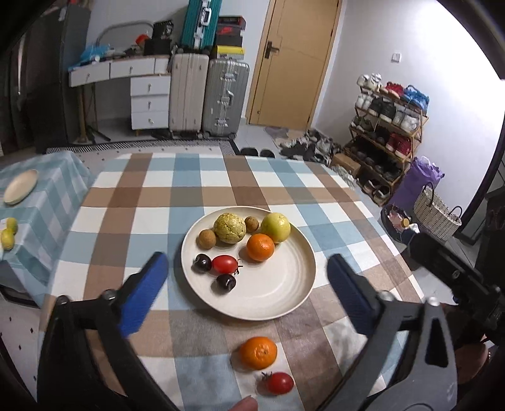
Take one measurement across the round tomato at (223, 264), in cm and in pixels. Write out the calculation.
True span ≈ 4.5 cm
Opposite edges: (212, 264), (238, 264)
Span in pixels = 238 − 212 = 26 px
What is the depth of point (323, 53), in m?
2.447
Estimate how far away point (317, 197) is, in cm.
59.8
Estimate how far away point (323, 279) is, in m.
0.361
